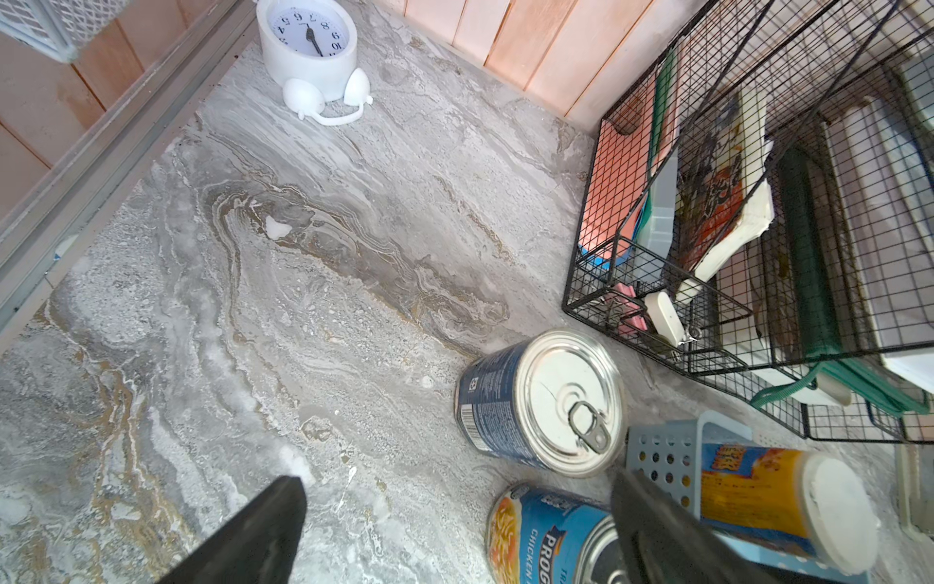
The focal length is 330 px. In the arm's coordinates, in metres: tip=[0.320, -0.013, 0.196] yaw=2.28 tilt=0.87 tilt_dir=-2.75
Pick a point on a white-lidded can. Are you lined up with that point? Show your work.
White-lidded can: at (540, 402)
Going straight down, the gripper lands at: (377, 447)
Error right in the image ≈ 0.082 m
Error up in the image ≈ 0.027 m
Image right, in the arm's axes = (cos(yaw), sin(yaw)) = (cos(2.28), sin(2.28)) = (-0.651, 0.759)
Image up, in the arm's axes = (-sin(yaw), cos(yaw)) = (-0.759, -0.651)
Move = error right × image right + error up × image up = 0.082 × (-0.651, 0.759) + 0.027 × (-0.759, -0.651) = (-0.074, 0.045) m
Goal = tip + move = (0.320, -0.013) + (-0.074, 0.045) = (0.246, 0.032) m
Length of the move = √((-0.074)² + 0.045²) = 0.087 m
Lined up (within 0.02 m)? 0.087 ≥ 0.02, so no
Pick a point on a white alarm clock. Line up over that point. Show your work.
White alarm clock: at (306, 29)
Going straight down, the gripper lands at: (377, 447)
Error right in the image ≈ -0.098 m
Error up in the image ≈ 0.349 m
Image right, in the arm's axes = (cos(yaw), sin(yaw)) = (cos(2.28), sin(2.28)) = (-0.651, 0.759)
Image up, in the arm's axes = (-sin(yaw), cos(yaw)) = (-0.759, -0.651)
Move = error right × image right + error up × image up = -0.098 × (-0.651, 0.759) + 0.349 × (-0.759, -0.651) = (-0.201, -0.302) m
Goal = tip + move = (0.320, -0.013) + (-0.201, -0.302) = (0.119, -0.315) m
Length of the move = √((-0.201)² + (-0.302)²) = 0.363 m
Lined up before the move (within 0.02 m)? 0.363 ≥ 0.02, so no
